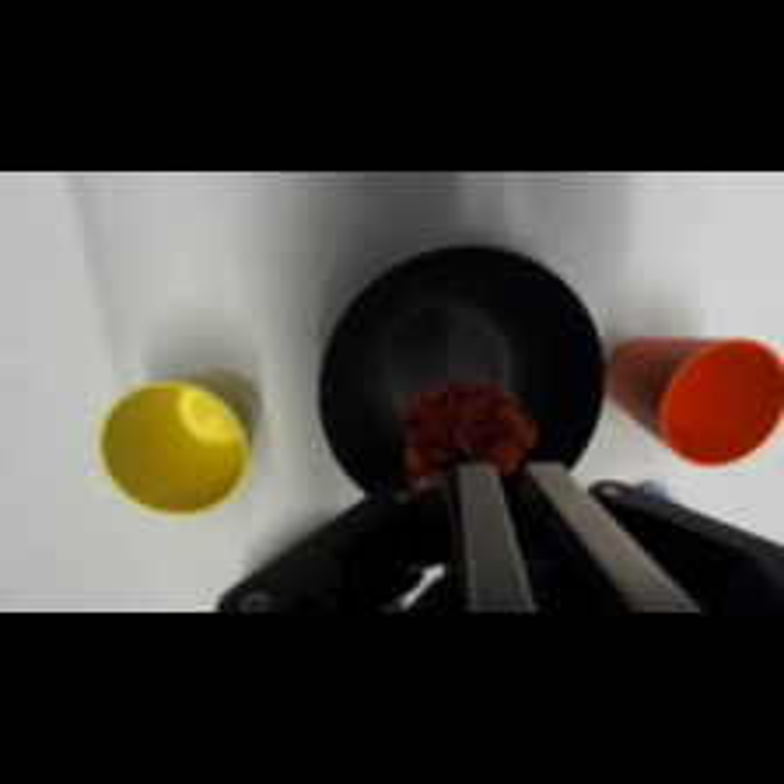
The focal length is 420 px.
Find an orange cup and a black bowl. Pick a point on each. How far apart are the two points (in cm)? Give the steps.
Orange cup: at (715, 404), depth ≈ 29.2 cm
Black bowl: at (498, 316), depth ≈ 29.6 cm
Offset across the image ≈ 16.1 cm
Depth offset = 29.6 − 29.2 = 0.4 cm
Straight-line distance = √(offset across the image² + depth offset²) = √(16.1² + 0.4²) = 16.1 cm
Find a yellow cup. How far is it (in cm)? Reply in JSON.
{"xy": [180, 446], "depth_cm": 29.2}
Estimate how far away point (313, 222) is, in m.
0.281
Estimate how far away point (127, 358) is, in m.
0.294
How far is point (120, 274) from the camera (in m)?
0.280
